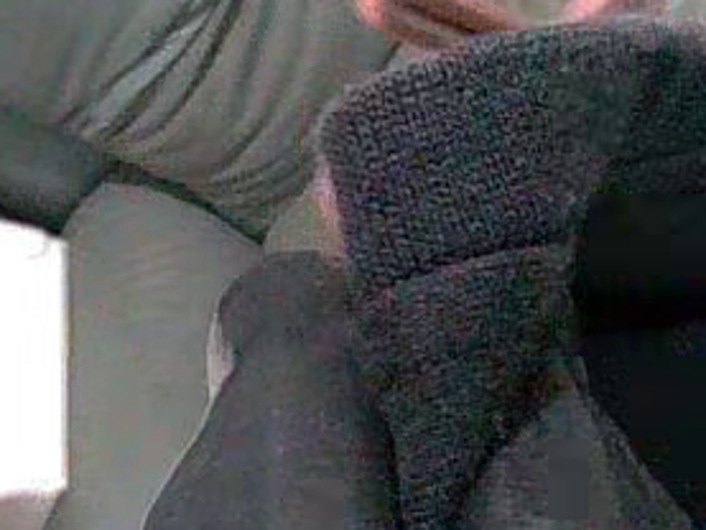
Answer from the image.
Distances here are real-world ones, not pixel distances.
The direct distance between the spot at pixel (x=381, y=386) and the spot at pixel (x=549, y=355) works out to 1.2 centimeters.
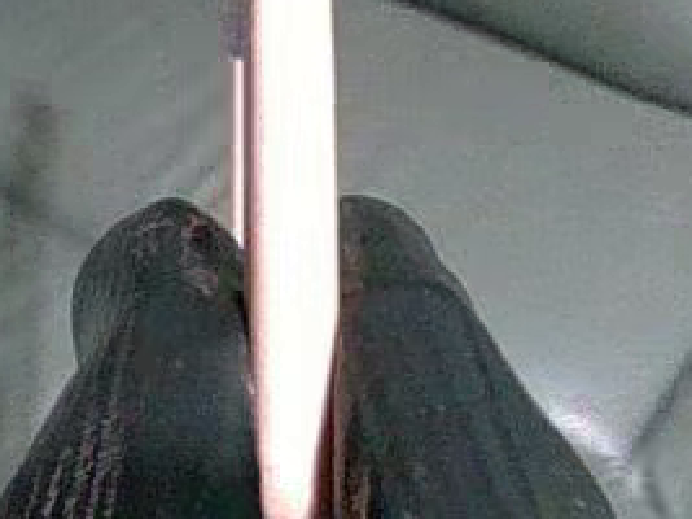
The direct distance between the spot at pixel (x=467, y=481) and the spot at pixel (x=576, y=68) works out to 64.5 centimeters.
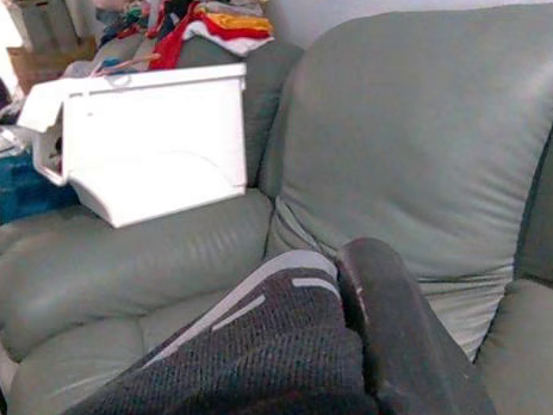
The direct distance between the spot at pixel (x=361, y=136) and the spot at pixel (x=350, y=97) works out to 7.4 centimeters.
